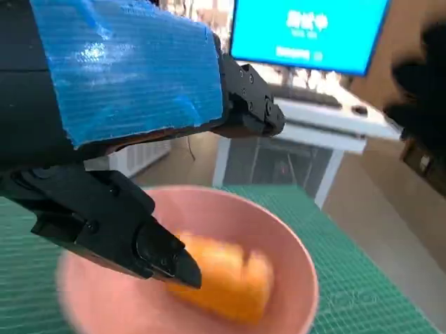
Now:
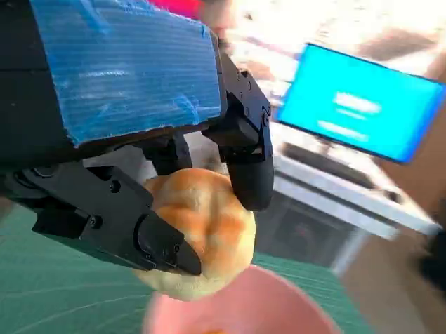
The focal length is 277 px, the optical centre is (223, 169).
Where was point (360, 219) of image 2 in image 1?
[330, 139]
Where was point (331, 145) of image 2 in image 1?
[293, 72]
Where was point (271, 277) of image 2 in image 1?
[219, 193]
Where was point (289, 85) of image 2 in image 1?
[235, 14]
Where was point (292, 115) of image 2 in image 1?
[243, 46]
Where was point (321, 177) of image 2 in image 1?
[284, 105]
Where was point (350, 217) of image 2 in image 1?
[320, 140]
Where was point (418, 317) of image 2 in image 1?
[398, 222]
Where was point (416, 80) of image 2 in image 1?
out of view
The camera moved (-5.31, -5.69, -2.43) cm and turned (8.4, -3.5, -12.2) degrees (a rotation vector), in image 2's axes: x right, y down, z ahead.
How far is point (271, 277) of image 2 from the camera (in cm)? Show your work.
Match in image 1: (219, 193)
Lens distortion: small
Corrected for the turn = (219, 193) rotated by (-8.4, 3.5, 12.2) degrees = (226, 235)
Parallax in x = 226 - 271 = -45 px
Pixels from centre = 226 - 223 = 3 px
Depth = (focal length * move right - pixels from centre * move ahead) / parallax = (277 * (-5.31) - 3 * (-2.43)) / (-45) = (-1470.87 - (-7.29)) / (-45) = -1463.58 / (-45) = 32.5 cm
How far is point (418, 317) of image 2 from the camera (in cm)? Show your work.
Match in image 1: (398, 222)
Lens distortion: small
Corrected for the turn = (398, 222) rotated by (-8.4, 3.5, 12.2) degrees = (411, 311)
Parallax in x = 411 - 418 = -7 px, too small to triangulate
Depth by eye ~ 163.1 cm
